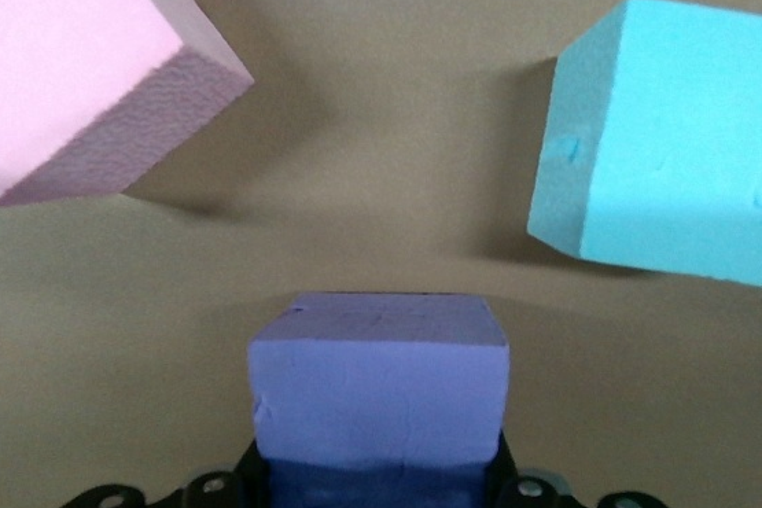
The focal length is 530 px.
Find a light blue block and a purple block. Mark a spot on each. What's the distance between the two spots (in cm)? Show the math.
Light blue block: at (698, 146), depth ≈ 11.8 cm
Purple block: at (381, 389), depth ≈ 11.9 cm
Difference across the image ≈ 8.9 cm
Depth difference = 11.9 - 11.8 = 0.1 cm
Straight-line distance = √(difference across the image² + depth difference²) = √(8.9² + 0.1²) = 8.9 cm
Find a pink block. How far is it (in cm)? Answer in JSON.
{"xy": [103, 66], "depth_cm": 11.4}
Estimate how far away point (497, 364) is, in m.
0.118
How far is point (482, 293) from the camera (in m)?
0.183
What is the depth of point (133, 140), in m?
0.143
